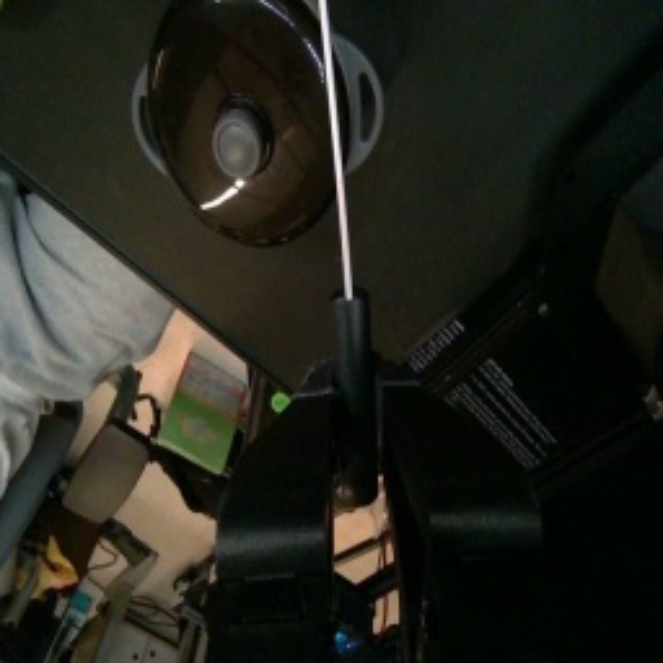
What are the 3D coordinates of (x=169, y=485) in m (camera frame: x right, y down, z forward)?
(-0.779, 0.551, 1.955)

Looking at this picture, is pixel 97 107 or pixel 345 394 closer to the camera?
pixel 345 394

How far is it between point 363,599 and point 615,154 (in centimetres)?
51.5

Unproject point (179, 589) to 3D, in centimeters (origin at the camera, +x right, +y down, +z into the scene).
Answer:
(-92.2, 117.1, 246.3)

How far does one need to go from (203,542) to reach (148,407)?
825 mm

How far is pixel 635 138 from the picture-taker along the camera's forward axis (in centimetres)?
25.5

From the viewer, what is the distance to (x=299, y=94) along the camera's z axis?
8.32 inches

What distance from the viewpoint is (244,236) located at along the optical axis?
0.259 m

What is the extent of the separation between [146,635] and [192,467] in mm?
1988

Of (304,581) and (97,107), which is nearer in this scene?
(304,581)

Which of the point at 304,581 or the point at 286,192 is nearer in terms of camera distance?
the point at 304,581

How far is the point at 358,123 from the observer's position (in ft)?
0.766

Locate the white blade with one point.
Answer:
[337, 159]

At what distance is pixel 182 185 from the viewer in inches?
9.65

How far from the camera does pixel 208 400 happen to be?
55.78 inches

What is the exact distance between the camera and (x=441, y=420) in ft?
0.311

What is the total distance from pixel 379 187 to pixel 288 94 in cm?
10.8

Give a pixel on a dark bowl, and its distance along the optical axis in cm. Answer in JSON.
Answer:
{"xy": [247, 117], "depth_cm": 20.6}

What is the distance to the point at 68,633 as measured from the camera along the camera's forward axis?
2.596 metres
